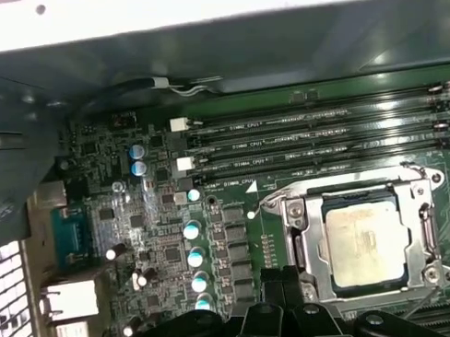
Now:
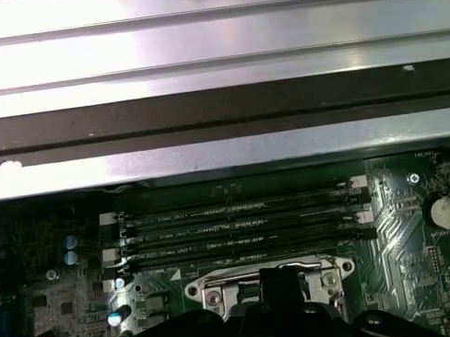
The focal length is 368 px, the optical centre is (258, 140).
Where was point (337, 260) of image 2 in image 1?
[427, 171]
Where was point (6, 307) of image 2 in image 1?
[73, 219]
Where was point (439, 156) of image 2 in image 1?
out of view
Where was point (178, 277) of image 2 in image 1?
[254, 189]
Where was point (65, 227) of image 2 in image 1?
[128, 137]
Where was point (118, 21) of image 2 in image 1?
out of view
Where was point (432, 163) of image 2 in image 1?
out of view
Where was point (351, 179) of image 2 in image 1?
out of view
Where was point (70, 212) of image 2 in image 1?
[132, 120]
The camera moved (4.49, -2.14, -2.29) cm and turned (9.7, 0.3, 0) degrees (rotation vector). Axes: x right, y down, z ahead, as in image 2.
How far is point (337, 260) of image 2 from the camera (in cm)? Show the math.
In image 1: (427, 171)
Lens distortion: small
With the camera's turn undone = (427, 171) rotated by (-9.7, -0.3, 0) degrees = (430, 235)
Shift in x = 430 - 337 = 93 px
Pixels from centre = 430 - 258 = 172 px
Depth = (focal length · move right - pixels from centre · move ahead) / shift = (368 · 4.49 - 172 · (-2.29)) / 93 = (1652.32 - (-393.88)) / 93 = 2046.2 / 93 = 22.0 cm
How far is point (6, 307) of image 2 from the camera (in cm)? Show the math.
In image 1: (73, 219)
Lens distortion: small
With the camera's turn undone = (73, 219) rotated by (-9.7, -0.3, 0) degrees = (61, 288)
Shift in x = 61 - 6 = 55 px
Pixels from centre = 61 - 258 = -197 px
Depth = (focal length · move right - pixels from centre · move ahead) / shift = (368 · 4.49 - (-197) · (-2.29)) / 55 = (1652.32 - 451.13) / 55 = 1201.19 / 55 = 21.8 cm
